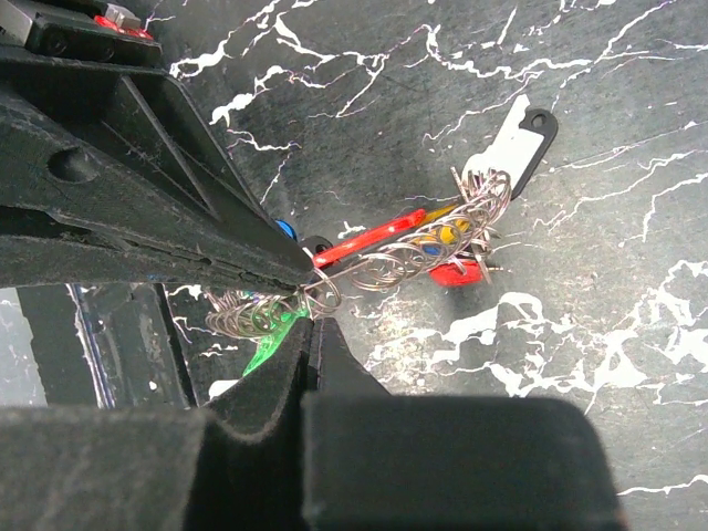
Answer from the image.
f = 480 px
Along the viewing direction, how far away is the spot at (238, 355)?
I'd estimate 0.293 metres.

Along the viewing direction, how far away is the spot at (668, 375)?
I'd estimate 0.226 metres.

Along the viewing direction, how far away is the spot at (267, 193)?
I'd estimate 0.280 metres.

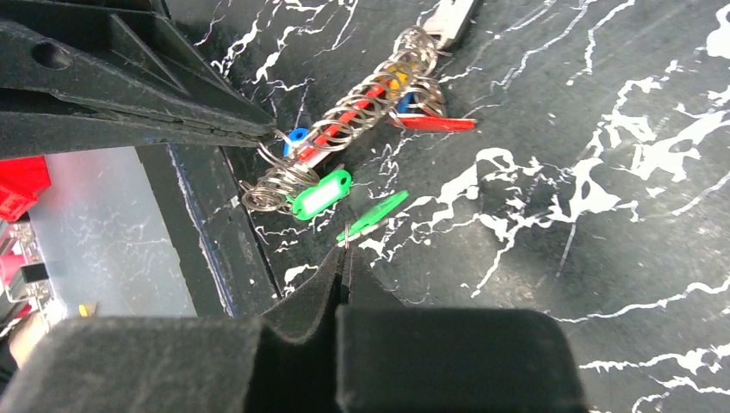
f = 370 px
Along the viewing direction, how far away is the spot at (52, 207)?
I'd estimate 0.574 metres.

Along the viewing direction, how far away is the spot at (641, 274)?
I'd estimate 0.184 metres.

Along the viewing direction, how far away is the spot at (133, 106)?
I'd estimate 0.139 metres.

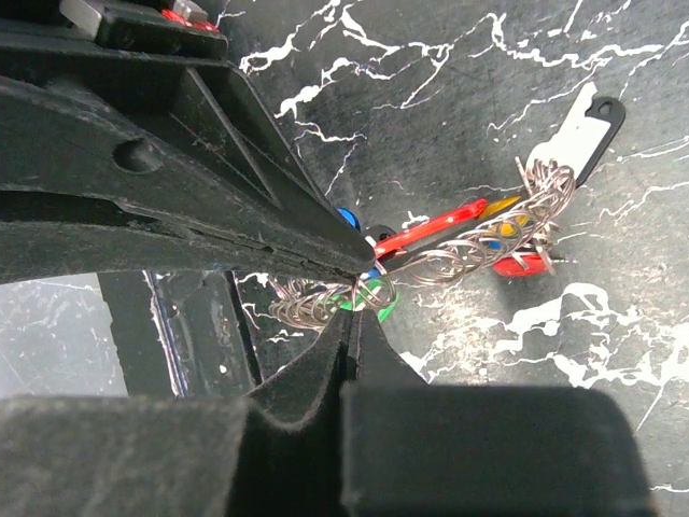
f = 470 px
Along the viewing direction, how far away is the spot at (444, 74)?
I'd estimate 0.247 metres.

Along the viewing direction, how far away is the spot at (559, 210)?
I'd estimate 0.180 metres.

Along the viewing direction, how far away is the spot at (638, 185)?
I'd estimate 0.210 metres.

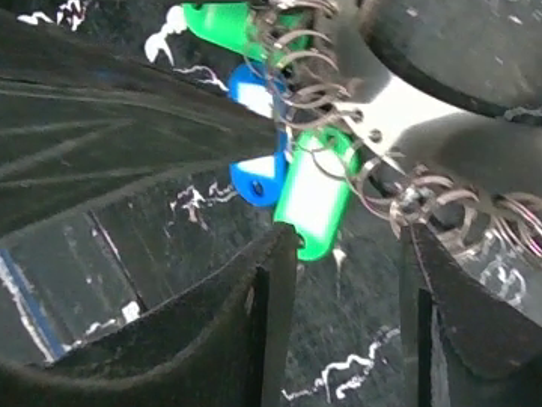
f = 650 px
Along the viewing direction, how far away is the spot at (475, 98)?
I'd estimate 0.173 metres.

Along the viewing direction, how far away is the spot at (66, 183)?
I'd estimate 0.154 metres.

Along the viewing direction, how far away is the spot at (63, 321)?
I'd estimate 0.318 metres.

